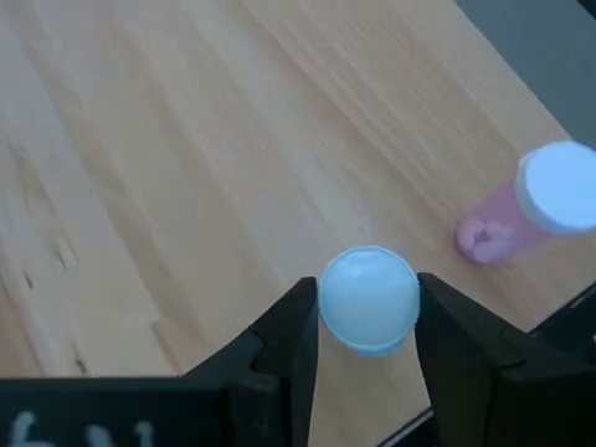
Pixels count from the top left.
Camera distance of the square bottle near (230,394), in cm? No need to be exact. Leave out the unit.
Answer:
Not found
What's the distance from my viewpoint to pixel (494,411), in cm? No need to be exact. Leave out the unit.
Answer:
6
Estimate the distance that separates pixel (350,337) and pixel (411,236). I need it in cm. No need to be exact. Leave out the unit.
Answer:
8
